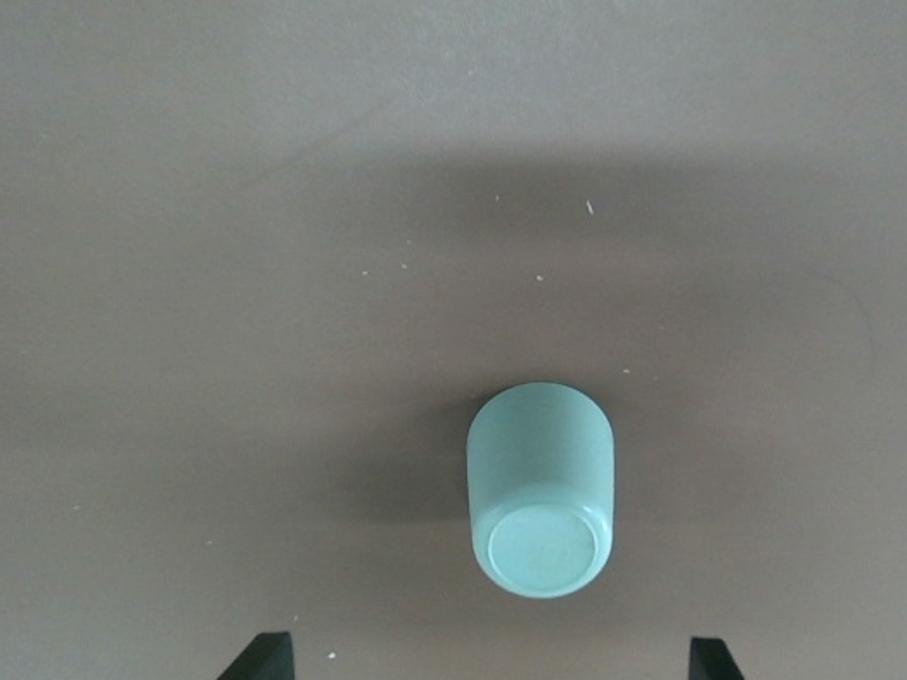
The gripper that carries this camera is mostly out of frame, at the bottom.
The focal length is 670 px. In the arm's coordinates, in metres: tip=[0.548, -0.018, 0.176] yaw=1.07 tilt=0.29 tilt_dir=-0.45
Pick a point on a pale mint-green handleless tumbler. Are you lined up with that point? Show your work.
Pale mint-green handleless tumbler: pixel (539, 490)
Spot straight below the gripper: (509, 390)
Error right in the image ≈ 0.013 m
Error up in the image ≈ -0.013 m
Image right, in the arm's axes = (cos(yaw), sin(yaw)) = (cos(1.07), sin(1.07)) = (0.480, 0.877)
Image up, in the arm's axes = (-sin(yaw), cos(yaw)) = (-0.877, 0.480)
Move = error right × image right + error up × image up = 0.013 × (0.480, 0.877) + (-0.013) × (-0.877, 0.480) = (0.018, 0.005) m
Target = tip + move = (0.548, -0.018) + (0.018, 0.005) = (0.566, -0.013) m
Distance to move = √(0.018² + 0.005²) = 0.019 m
Lined up (within 0.02 m)? 0.019 < 0.02, so yes
